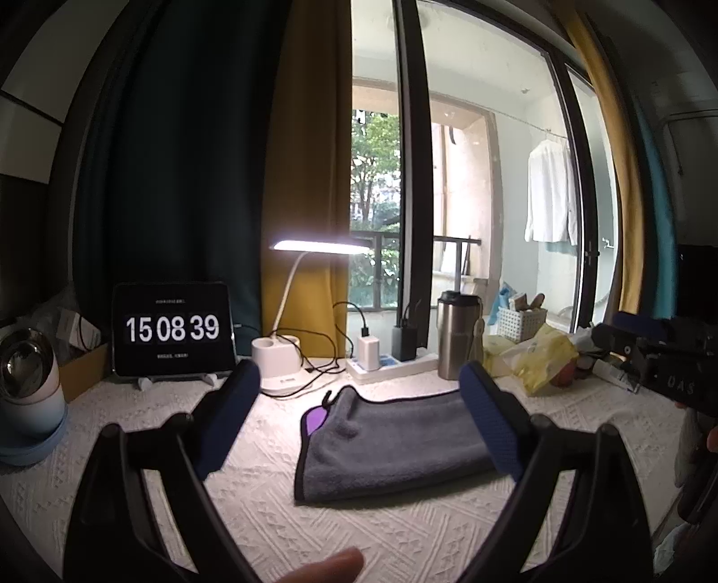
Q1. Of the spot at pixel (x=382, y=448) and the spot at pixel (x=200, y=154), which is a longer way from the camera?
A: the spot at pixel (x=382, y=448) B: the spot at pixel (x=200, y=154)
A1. B

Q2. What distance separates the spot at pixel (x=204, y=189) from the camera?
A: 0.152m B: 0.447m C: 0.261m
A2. B

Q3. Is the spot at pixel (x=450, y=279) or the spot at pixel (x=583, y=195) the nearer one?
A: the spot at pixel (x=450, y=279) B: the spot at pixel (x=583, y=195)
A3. B

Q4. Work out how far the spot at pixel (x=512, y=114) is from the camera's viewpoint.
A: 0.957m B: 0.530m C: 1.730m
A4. C

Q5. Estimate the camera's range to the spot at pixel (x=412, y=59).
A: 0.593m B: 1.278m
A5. A

